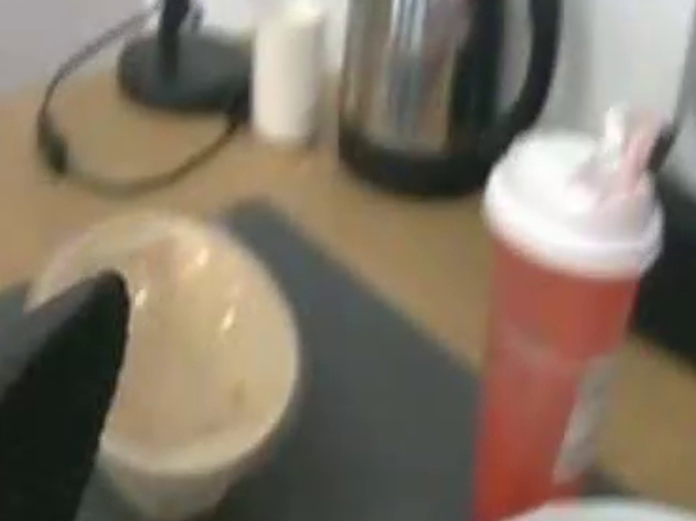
1. How wide must the gripper open to fit around the white lid? I need it in centimeters.
8.0
2. What's the camera depth reading for the white lid? I need it in centimeters.
43.8
